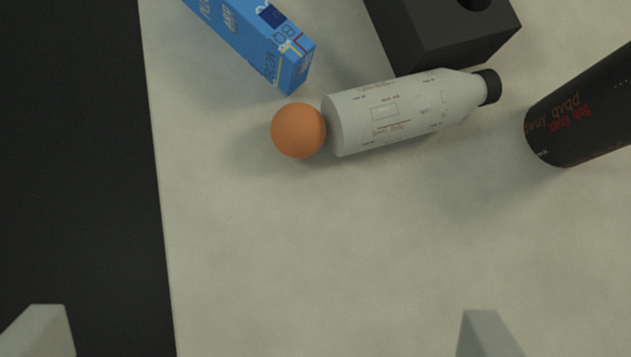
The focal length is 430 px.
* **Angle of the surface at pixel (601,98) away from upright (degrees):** 0
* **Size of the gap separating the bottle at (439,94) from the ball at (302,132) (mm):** 4
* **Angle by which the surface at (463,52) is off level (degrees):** 90
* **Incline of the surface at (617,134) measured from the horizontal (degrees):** 90
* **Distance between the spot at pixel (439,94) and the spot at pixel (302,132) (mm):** 109
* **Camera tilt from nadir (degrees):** 18
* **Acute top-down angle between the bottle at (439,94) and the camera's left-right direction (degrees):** 18
